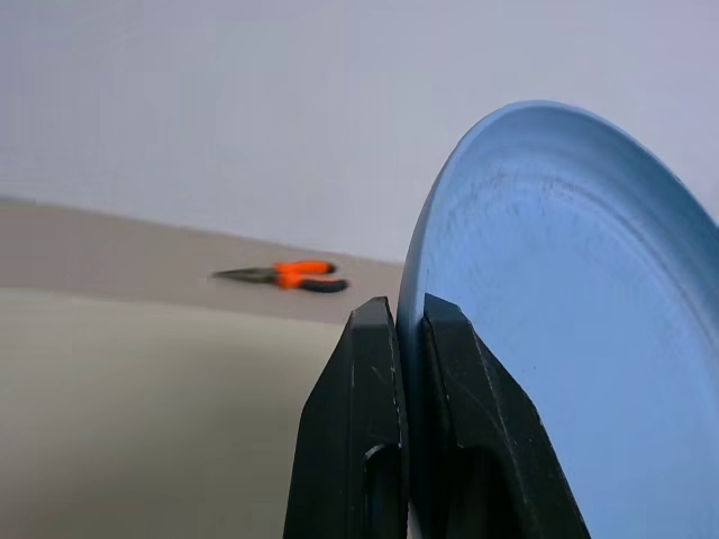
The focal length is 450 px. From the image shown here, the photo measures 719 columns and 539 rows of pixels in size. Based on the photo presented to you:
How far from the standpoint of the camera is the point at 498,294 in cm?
13.9

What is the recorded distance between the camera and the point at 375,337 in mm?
74

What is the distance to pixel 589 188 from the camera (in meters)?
0.179

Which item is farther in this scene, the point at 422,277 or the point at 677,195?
the point at 677,195

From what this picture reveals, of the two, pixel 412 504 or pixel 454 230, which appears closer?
pixel 412 504

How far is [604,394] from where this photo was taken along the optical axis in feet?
0.510

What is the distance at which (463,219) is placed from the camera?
13.5cm

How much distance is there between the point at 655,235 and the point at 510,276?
0.094 metres

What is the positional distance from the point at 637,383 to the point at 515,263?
0.246ft

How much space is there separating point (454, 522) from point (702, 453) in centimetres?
16.5

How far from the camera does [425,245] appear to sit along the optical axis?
3.55 inches

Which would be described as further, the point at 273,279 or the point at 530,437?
the point at 273,279

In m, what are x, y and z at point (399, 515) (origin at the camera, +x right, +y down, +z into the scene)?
(0.005, 0.034, 0.061)

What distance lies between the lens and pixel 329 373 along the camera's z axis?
70mm

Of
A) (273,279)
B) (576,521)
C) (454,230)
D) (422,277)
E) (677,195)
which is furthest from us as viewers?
(273,279)

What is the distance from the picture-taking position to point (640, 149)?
0.576 feet

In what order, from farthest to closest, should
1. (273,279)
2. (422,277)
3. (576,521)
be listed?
(273,279)
(422,277)
(576,521)

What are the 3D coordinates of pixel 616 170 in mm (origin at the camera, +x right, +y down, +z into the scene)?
(105, -41, 180)

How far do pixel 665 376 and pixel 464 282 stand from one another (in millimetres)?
112

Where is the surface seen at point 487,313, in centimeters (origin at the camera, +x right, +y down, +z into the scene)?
(3.8, 1.3, 13.3)

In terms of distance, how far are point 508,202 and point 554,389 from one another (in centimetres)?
6.3

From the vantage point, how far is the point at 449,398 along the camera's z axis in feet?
0.213
